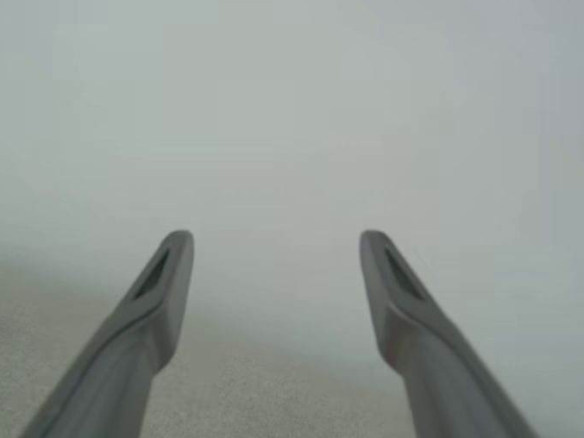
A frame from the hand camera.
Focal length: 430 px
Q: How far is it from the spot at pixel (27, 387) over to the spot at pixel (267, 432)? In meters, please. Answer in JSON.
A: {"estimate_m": 0.21}
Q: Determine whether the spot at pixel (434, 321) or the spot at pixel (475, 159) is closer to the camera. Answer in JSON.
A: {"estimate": "spot at pixel (434, 321)"}
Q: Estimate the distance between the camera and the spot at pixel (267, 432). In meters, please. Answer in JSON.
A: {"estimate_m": 0.34}
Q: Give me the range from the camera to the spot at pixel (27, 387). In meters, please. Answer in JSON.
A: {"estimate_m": 0.34}
